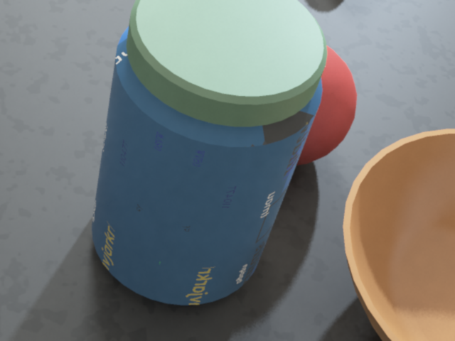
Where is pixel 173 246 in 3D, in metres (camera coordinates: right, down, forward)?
(-0.022, 0.031, 0.361)

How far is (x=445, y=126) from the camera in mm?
512

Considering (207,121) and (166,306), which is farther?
(166,306)

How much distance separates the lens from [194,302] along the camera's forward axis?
0.39m

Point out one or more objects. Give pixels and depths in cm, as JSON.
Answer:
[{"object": "jar", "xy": [202, 141], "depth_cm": 31.5}]

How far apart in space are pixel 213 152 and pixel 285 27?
0.182ft

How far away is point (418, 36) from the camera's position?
56.1cm

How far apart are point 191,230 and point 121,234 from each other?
0.04m

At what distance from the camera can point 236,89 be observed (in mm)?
306

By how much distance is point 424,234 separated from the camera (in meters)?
0.44

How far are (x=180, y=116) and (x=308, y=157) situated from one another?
0.14 m

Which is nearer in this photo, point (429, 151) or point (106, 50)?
point (429, 151)

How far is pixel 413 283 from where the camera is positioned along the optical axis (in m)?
0.43

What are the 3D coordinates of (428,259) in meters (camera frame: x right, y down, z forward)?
(0.098, 0.043, 0.439)

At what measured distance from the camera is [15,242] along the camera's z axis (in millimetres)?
403

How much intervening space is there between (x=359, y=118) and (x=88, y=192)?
0.530 ft

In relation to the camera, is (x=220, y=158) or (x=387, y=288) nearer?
(x=220, y=158)

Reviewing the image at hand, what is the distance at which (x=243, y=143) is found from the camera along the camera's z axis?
31.7cm
